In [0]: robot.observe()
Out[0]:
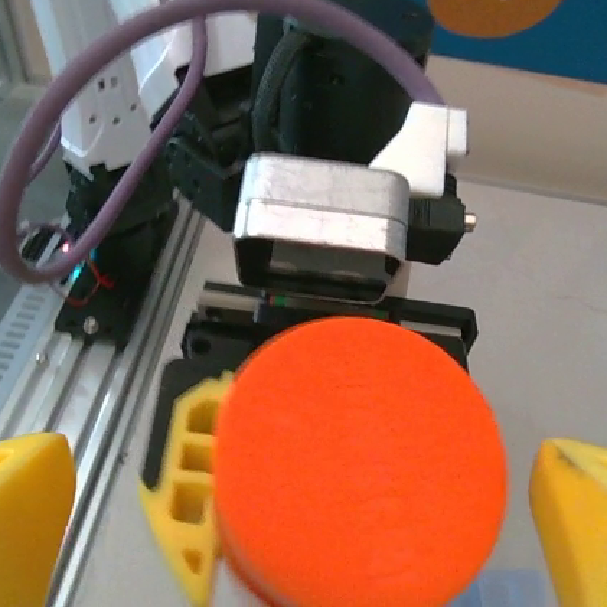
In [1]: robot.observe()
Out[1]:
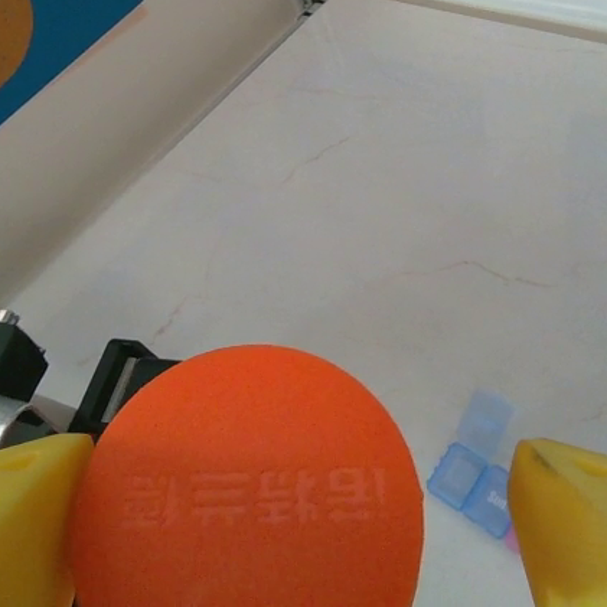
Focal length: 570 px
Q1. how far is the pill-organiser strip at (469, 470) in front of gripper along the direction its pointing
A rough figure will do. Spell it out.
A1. Twenty-one centimetres.

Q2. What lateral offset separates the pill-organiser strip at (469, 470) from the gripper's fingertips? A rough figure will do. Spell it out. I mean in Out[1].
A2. Eleven centimetres right.

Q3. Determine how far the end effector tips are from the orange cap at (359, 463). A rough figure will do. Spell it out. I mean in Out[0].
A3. One centimetre.

